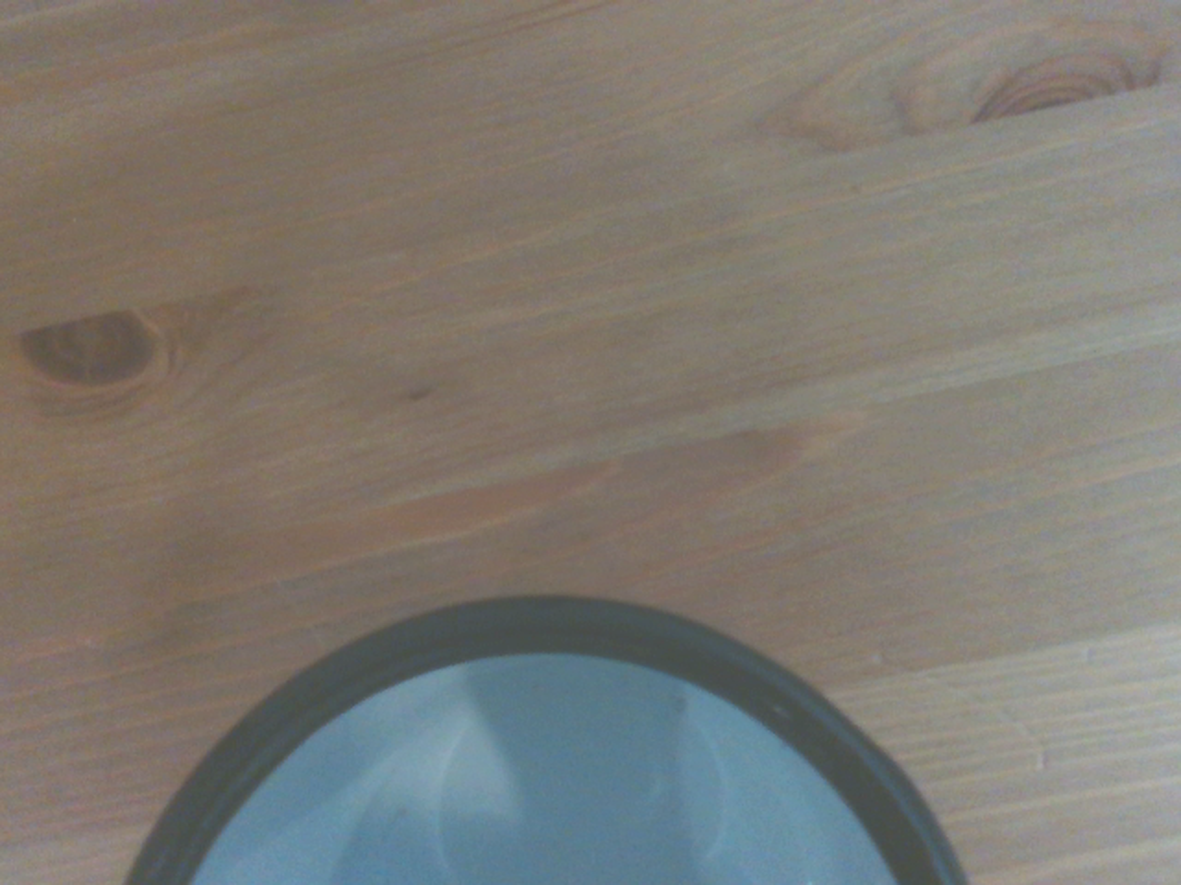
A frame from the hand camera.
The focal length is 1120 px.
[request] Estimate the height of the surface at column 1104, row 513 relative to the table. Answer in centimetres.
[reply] Approx. 0.0 cm
